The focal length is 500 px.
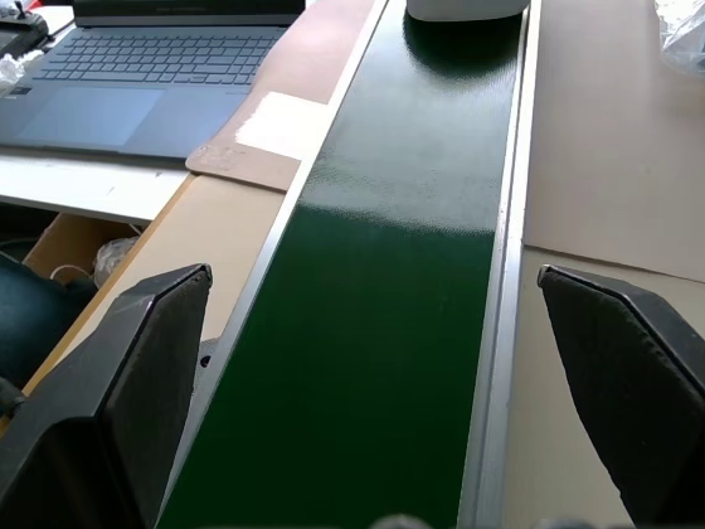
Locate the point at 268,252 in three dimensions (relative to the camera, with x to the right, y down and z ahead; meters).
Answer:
(-0.031, -0.005, 0.185)

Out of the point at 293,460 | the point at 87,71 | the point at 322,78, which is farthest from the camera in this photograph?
the point at 87,71

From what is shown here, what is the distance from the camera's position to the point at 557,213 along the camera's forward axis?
27.3 cm

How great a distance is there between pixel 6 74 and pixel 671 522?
75.8 centimetres

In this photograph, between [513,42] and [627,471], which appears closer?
[627,471]

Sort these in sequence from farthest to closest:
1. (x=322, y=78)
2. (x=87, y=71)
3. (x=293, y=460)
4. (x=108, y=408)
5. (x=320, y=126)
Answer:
1. (x=87, y=71)
2. (x=322, y=78)
3. (x=320, y=126)
4. (x=293, y=460)
5. (x=108, y=408)

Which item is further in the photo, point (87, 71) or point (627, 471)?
point (87, 71)

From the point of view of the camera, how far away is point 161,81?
52.3cm

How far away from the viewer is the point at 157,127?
1.532 feet

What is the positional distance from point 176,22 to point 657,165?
0.570m

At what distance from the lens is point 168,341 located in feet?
0.258

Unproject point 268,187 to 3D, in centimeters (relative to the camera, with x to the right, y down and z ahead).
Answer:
(-5.1, -4.7, 29.8)

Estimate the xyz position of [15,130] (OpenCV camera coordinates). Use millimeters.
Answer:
(-358, -143, 509)

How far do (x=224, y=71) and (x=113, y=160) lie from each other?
15.4 centimetres

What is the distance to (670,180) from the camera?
28.3 cm

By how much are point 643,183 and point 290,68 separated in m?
0.255

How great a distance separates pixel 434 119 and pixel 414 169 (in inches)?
1.36

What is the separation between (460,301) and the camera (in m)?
0.163

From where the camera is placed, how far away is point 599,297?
85 mm

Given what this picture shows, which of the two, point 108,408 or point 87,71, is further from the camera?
point 87,71

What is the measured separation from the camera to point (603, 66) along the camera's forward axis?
0.354 metres

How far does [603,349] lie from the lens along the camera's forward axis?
83 mm

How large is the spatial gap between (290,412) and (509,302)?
77 mm
